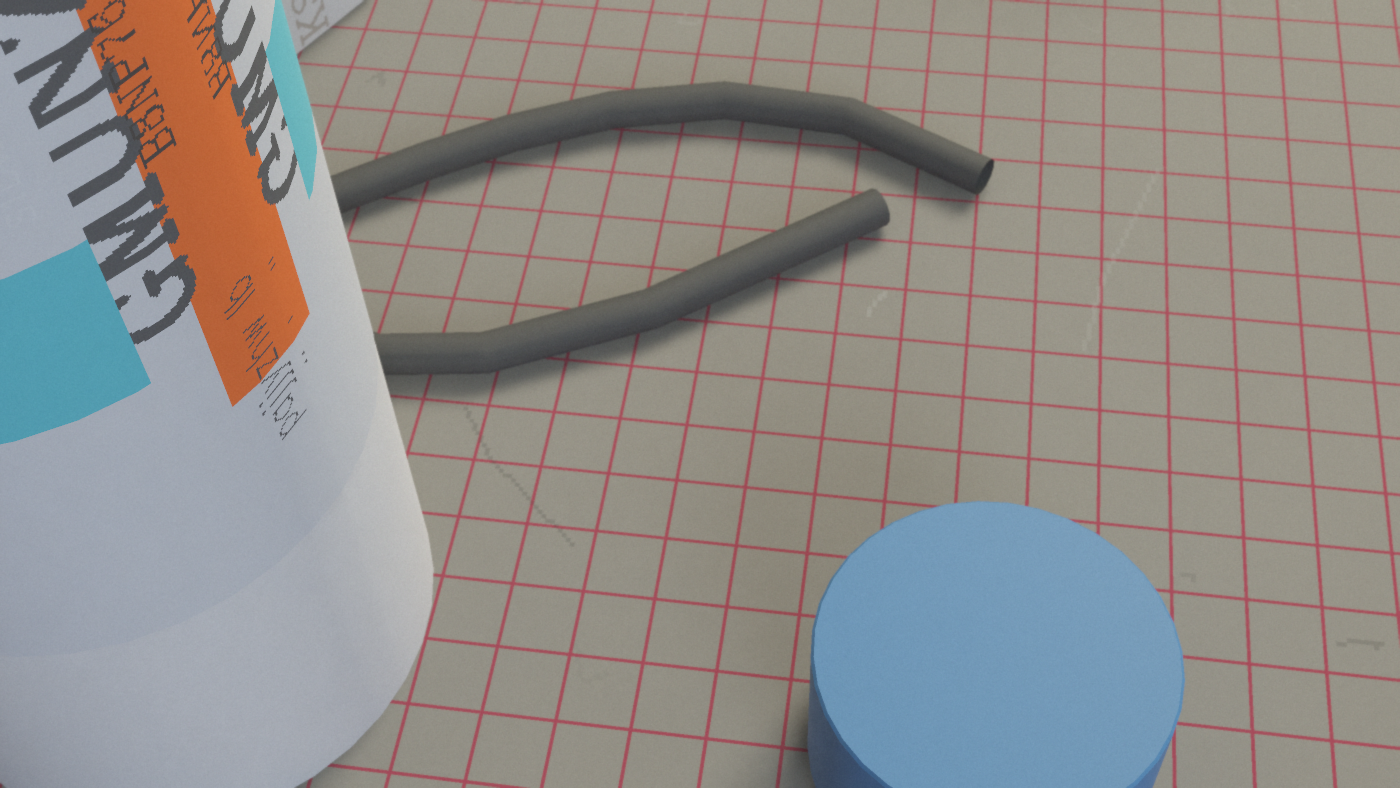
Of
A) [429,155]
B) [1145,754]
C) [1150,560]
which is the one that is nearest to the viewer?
[1145,754]

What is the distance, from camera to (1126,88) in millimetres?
272

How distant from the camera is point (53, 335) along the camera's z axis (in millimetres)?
140

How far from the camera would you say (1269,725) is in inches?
8.15

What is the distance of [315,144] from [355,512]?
0.042m

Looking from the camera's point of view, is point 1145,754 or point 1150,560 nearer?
point 1145,754

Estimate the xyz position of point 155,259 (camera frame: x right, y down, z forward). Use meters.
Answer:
(-0.043, -0.011, 0.142)

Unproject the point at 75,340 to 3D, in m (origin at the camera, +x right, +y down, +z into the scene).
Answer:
(-0.049, -0.004, 0.141)

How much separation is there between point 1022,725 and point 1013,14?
13.6cm

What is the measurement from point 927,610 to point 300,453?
68 millimetres

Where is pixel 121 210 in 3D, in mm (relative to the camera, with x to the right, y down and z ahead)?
(-44, -14, 136)

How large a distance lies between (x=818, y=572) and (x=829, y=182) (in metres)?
0.066

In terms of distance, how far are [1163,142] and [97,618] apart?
0.550ft

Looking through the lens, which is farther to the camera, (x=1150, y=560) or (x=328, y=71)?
(x=328, y=71)

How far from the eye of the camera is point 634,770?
206 millimetres

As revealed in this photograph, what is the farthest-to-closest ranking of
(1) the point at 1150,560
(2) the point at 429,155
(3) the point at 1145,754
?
(2) the point at 429,155 > (1) the point at 1150,560 > (3) the point at 1145,754

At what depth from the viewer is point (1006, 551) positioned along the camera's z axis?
19.7cm

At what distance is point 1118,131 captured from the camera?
0.266 metres

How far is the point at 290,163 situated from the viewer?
0.156 meters

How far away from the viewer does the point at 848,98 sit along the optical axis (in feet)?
0.868

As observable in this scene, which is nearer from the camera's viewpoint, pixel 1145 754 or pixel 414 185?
pixel 1145 754

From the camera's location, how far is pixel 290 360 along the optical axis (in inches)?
6.46

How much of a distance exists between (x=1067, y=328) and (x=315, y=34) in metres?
0.126
